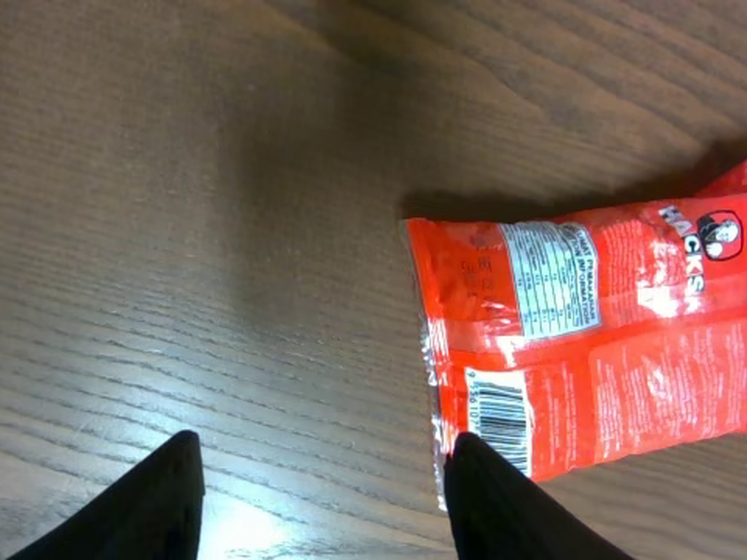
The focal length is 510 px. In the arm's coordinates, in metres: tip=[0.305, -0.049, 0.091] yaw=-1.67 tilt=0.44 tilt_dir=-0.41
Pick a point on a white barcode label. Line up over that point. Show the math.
White barcode label: at (498, 411)
Where the gripper would land: (281, 357)
Offset right in the image ≈ 0.077 m
Offset up in the image ≈ -0.016 m
Image right, in the arm's axes = (cos(yaw), sin(yaw)) = (cos(-1.67), sin(-1.67)) = (-0.099, -0.995)
Image up, in the arm's axes = (-sin(yaw), cos(yaw)) = (0.995, -0.099)
Move = offset right * image right + offset up * image up = 0.077 * (-0.099, -0.995) + (-0.016) * (0.995, -0.099) = (-0.024, -0.075) m
New position = tip + move = (0.305, -0.049) + (-0.024, -0.075) = (0.281, -0.124) m
Distance to move = sqrt((-0.024)^2 + (-0.075)^2) = 0.079 m
Lined up before the move (within 0.02 m)? 0.079 >= 0.02, so no
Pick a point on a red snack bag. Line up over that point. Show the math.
Red snack bag: at (606, 350)
Where the gripper would land: (281, 357)
Offset right in the image ≈ 0.115 m
Offset up in the image ≈ 0.006 m
Image right, in the arm's axes = (cos(yaw), sin(yaw)) = (cos(-1.67), sin(-1.67)) = (-0.099, -0.995)
Image up, in the arm's axes = (-sin(yaw), cos(yaw)) = (0.995, -0.099)
Move = offset right * image right + offset up * image up = 0.115 * (-0.099, -0.995) + 0.006 * (0.995, -0.099) = (-0.005, -0.115) m
New position = tip + move = (0.305, -0.049) + (-0.005, -0.115) = (0.300, -0.164) m
Distance to move = sqrt((-0.005)^2 + (-0.115)^2) = 0.115 m
Lined up before the move (within 0.02 m)? 0.115 >= 0.02, so no
